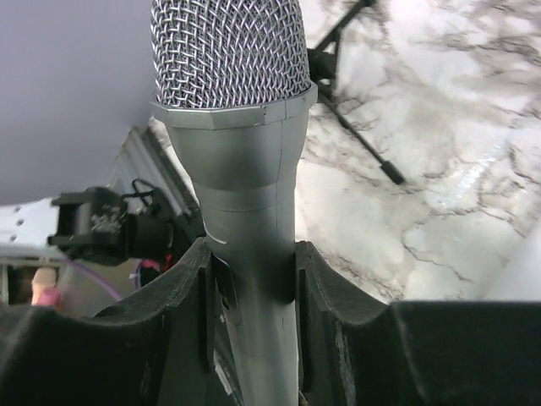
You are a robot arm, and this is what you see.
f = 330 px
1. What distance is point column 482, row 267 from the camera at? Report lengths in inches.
9 in
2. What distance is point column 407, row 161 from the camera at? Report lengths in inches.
11 in
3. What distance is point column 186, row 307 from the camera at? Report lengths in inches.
3 in
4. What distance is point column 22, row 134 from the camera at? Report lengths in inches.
22 in
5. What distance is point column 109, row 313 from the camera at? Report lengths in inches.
3 in
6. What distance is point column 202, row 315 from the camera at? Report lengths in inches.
4 in
